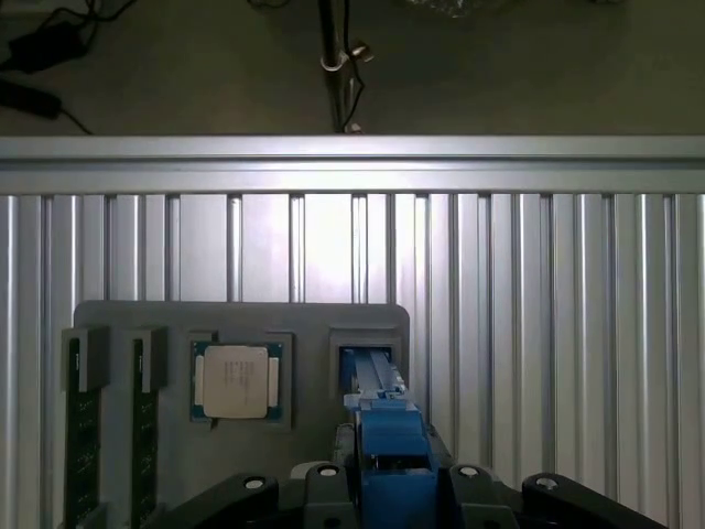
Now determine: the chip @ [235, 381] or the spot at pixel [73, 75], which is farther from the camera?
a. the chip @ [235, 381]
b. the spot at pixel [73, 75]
b
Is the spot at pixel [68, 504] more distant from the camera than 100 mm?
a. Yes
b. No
a
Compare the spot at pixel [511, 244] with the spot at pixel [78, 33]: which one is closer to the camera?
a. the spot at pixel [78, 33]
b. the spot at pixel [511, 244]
b
